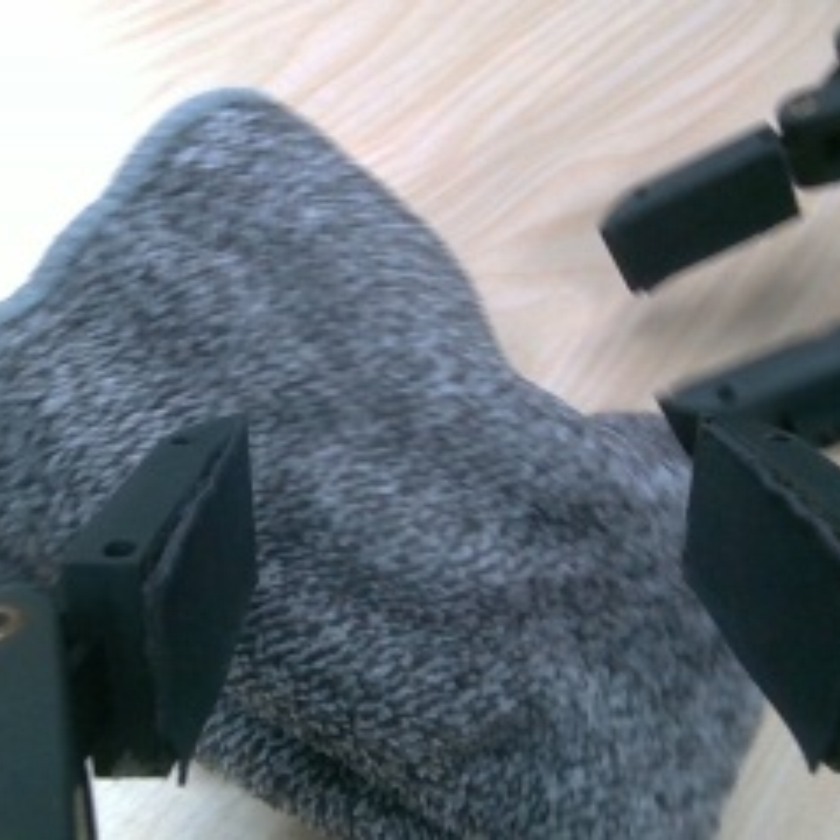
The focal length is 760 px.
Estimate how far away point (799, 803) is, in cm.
13.4
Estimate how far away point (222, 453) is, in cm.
9.1
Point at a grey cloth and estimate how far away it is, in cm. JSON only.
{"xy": [488, 691], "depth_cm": 12.3}
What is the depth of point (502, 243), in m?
0.209
